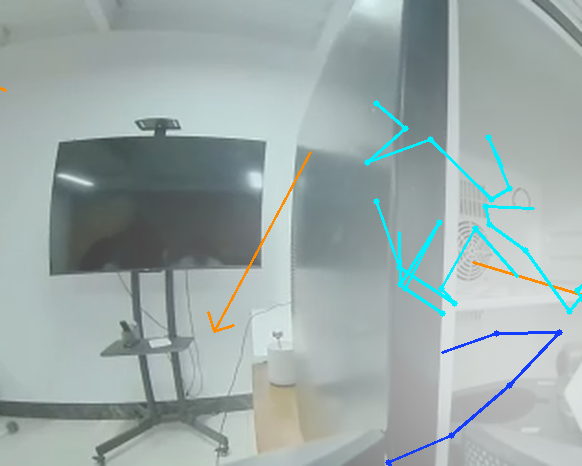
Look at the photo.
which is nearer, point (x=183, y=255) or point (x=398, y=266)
Point (x=398, y=266).
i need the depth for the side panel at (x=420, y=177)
Approximately 9.7 cm.
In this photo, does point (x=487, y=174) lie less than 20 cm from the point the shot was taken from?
No.
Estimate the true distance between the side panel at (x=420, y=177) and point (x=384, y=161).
Approximately 2.2 cm.
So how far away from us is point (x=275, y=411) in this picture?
Approximately 50.8 cm.
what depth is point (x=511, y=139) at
Approximately 26.4 cm.
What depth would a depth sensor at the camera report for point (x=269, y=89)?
Approximately 222.9 cm.
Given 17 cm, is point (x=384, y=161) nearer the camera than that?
Yes.
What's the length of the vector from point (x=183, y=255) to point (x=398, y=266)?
Approximately 163.9 cm.
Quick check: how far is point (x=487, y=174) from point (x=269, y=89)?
Approximately 219.4 cm.
